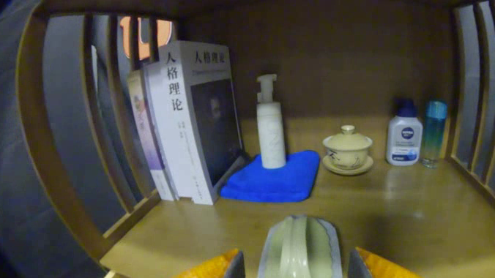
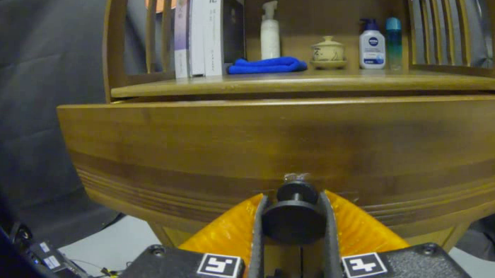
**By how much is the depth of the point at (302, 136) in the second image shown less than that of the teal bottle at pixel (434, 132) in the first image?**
0.182 meters

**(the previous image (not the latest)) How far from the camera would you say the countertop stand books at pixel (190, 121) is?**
0.313 meters

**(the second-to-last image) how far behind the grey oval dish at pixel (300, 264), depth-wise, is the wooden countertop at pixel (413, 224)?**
0.060 meters

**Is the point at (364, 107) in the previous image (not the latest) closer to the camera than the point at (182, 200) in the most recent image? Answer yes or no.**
No

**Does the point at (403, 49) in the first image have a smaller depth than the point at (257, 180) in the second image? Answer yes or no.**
No

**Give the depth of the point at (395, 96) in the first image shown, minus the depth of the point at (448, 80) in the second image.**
0.200 meters

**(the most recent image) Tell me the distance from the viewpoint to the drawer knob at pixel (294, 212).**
0.107 meters

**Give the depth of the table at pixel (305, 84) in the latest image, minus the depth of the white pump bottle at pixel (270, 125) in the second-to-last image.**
-0.210 meters

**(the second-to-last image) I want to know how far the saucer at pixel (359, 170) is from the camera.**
0.345 meters

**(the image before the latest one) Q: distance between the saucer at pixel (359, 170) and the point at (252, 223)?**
0.197 meters

